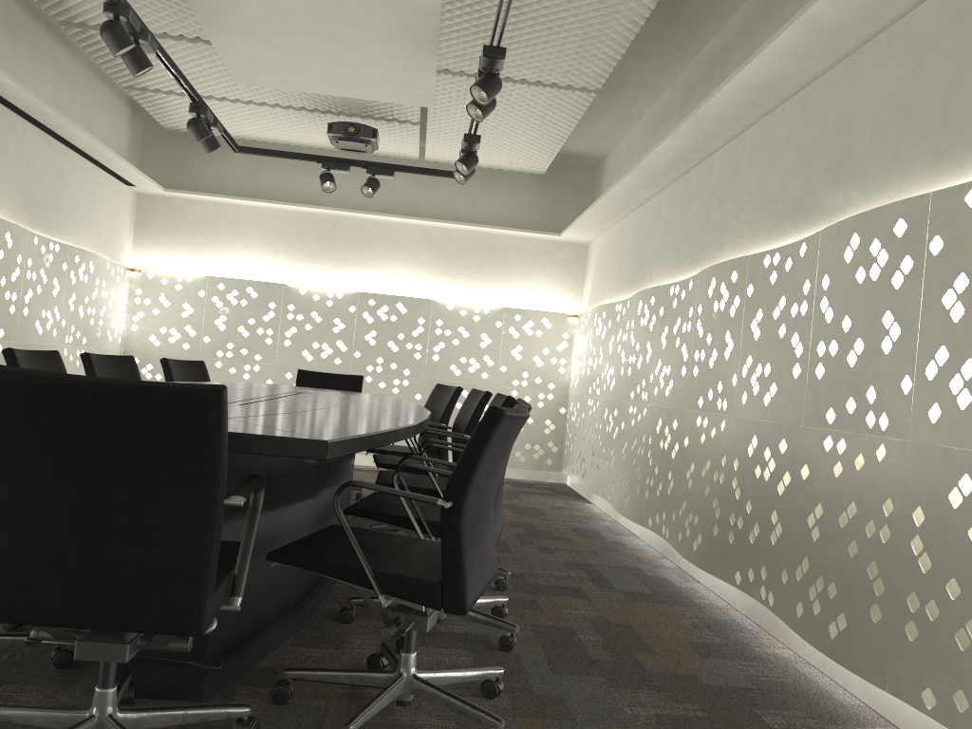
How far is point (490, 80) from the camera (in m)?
3.210
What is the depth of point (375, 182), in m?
5.263
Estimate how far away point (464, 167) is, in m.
4.609
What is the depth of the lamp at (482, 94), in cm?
349.5
